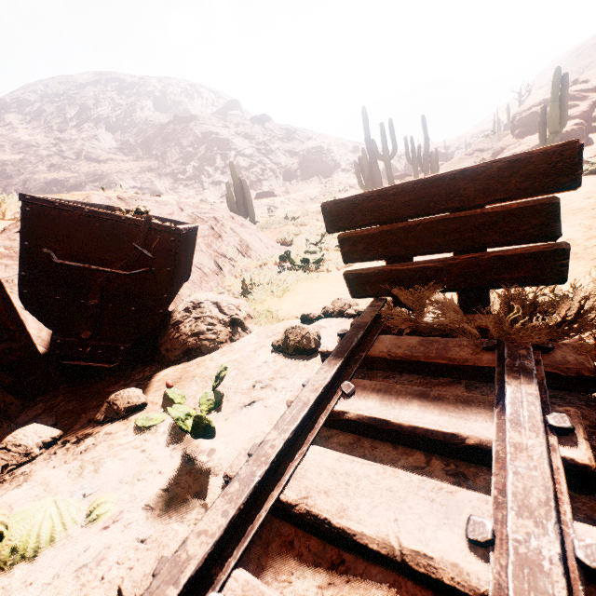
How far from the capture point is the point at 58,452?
1479mm

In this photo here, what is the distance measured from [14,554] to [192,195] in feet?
159

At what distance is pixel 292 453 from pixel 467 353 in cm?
90

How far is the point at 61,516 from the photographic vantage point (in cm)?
111

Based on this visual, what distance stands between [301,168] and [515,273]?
51194 millimetres

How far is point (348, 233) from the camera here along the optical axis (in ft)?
5.97

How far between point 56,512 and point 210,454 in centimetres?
57

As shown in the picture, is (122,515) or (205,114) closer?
(122,515)

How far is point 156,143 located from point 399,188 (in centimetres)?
6815

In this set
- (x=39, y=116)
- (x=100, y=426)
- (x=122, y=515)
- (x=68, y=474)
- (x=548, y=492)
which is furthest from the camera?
(x=39, y=116)

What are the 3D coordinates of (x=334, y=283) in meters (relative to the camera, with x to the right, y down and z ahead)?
(0.56, -0.22, 4.52)

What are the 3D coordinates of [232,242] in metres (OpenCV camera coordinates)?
(-1.25, -1.05, 5.67)

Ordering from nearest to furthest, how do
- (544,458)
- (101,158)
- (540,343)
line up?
(544,458) < (540,343) < (101,158)

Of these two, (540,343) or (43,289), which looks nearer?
(540,343)

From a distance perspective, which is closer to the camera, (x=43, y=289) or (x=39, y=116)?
(x=43, y=289)

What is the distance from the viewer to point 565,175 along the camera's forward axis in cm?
122

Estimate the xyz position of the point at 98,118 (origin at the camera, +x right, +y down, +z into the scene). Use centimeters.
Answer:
(-4223, -3790, 6300)

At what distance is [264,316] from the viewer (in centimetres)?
298

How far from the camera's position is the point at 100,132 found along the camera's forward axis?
61688 millimetres

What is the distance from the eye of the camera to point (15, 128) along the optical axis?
5941cm

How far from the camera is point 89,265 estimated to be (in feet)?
6.78

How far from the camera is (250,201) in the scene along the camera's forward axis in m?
18.2

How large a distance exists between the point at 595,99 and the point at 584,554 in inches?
1195
